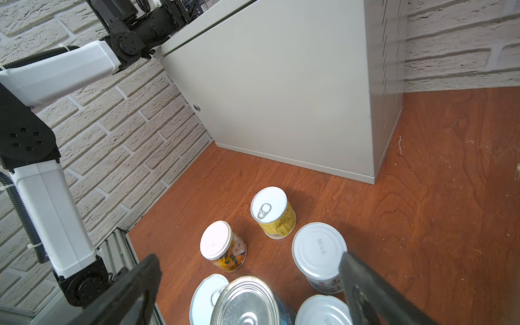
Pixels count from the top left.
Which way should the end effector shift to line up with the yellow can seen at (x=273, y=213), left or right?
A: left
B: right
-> B
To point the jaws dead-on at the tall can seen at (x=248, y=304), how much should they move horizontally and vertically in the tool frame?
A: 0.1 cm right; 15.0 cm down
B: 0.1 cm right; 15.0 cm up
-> A
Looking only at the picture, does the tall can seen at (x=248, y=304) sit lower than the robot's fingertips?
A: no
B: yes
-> B
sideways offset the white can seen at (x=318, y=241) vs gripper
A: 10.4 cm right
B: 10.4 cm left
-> A
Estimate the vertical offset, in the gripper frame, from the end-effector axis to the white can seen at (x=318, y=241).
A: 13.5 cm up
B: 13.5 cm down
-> B
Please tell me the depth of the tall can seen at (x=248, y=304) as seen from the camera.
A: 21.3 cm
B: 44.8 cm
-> A
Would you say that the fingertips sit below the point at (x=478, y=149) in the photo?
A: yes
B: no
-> A
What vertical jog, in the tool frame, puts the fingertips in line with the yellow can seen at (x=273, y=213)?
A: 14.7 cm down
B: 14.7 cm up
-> A
